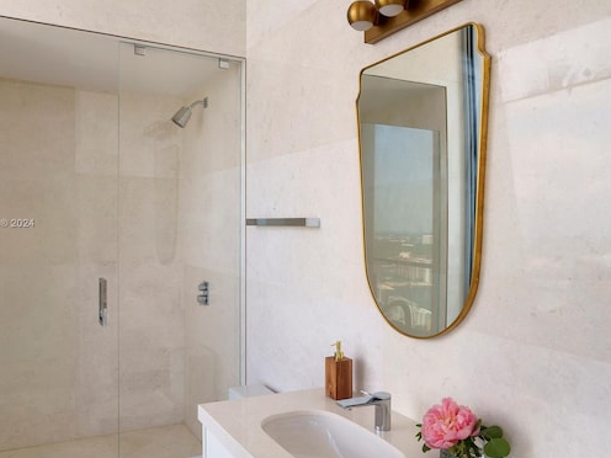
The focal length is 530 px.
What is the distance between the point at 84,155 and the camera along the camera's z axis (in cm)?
246

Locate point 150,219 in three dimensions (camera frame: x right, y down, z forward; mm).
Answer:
(-725, -43, 2466)

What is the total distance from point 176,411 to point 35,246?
1036 millimetres

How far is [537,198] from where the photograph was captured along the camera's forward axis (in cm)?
120

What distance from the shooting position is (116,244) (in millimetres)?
2450

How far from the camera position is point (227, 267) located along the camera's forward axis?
2658 mm

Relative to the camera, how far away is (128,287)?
2.45 metres

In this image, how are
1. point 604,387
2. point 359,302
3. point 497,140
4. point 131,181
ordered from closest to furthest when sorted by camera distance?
1. point 604,387
2. point 497,140
3. point 359,302
4. point 131,181

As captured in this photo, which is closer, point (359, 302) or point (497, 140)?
point (497, 140)

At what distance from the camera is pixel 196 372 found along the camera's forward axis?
2.59 metres

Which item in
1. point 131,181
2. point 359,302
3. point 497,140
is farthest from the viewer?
point 131,181

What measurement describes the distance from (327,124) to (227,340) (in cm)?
125

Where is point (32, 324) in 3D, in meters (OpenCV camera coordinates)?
(-1.33, 0.47, 2.53)

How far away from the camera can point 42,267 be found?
98.7 inches

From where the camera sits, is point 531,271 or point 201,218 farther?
point 201,218

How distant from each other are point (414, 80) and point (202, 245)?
1.41 meters

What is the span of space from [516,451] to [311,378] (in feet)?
3.18

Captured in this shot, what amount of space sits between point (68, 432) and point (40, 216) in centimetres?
107

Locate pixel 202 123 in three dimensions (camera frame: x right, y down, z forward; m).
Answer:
(-0.50, -0.51, 2.54)

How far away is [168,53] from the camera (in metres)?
2.50

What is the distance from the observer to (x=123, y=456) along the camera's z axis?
2448 mm

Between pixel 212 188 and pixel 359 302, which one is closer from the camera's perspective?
pixel 359 302

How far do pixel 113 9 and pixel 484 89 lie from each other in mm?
1781
